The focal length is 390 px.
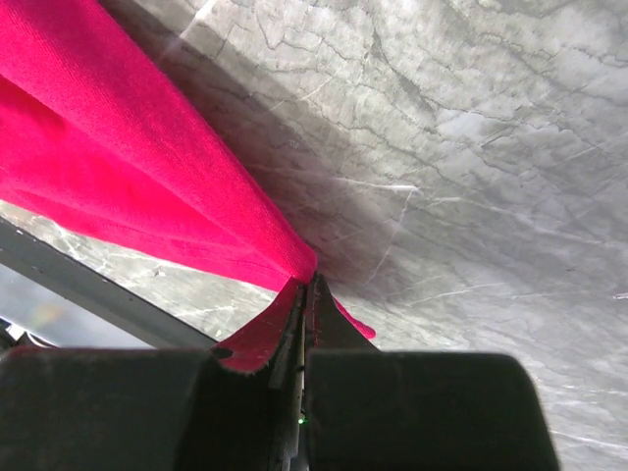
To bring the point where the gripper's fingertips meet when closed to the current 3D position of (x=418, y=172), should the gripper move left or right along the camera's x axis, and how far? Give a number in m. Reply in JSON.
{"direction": "right", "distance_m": 0.037}

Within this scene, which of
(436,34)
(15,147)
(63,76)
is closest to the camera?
(436,34)

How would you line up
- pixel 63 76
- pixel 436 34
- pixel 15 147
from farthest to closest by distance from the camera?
pixel 15 147, pixel 63 76, pixel 436 34

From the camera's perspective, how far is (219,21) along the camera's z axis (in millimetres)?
114

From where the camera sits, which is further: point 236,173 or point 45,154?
point 45,154

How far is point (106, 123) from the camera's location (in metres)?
0.124

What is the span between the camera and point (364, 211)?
0.152 m

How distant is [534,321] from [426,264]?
2.08 inches

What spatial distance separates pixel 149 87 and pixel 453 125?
0.319 ft

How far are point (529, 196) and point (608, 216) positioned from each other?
2.3cm

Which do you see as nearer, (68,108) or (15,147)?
(68,108)

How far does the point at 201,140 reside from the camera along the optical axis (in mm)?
133

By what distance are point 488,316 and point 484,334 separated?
16 millimetres

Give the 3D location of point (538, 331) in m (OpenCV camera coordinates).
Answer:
(0.094, 0.043, 0.166)

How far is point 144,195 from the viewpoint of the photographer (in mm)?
168

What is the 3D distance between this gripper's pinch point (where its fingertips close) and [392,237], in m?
0.039

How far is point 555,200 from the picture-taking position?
11.7cm

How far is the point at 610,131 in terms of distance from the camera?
0.097m

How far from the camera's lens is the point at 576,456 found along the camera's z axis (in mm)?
247

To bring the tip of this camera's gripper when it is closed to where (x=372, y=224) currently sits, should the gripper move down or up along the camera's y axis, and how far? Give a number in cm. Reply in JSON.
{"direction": "up", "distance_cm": 2.2}

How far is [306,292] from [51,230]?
10.57 inches

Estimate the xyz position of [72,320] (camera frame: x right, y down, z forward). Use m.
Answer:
(-0.317, 0.110, 0.485)

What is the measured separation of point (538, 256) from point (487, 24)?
83mm

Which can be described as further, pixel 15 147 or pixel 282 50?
pixel 15 147

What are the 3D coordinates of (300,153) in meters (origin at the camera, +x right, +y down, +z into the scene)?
(-0.008, -0.029, 0.142)

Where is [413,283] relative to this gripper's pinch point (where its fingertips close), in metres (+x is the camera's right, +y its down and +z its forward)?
(0.047, 0.004, 0.024)

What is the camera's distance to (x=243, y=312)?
0.893ft
